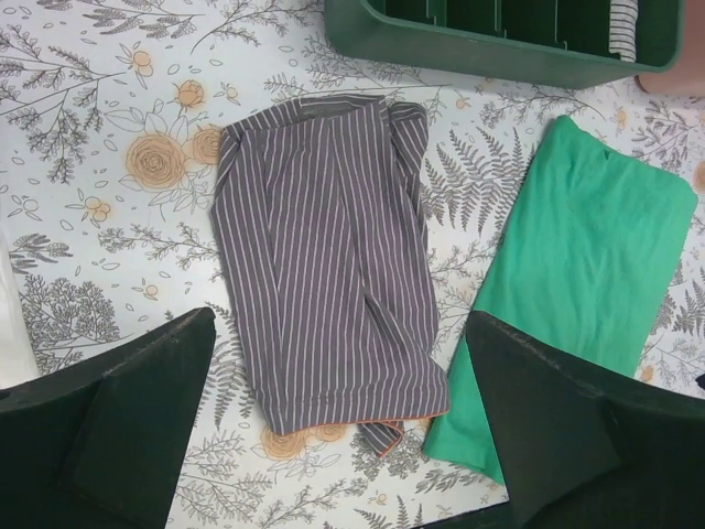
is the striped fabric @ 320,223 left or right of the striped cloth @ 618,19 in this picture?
left
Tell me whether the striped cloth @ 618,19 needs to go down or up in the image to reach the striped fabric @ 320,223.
down
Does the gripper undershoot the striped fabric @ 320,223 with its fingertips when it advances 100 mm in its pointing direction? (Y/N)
Y
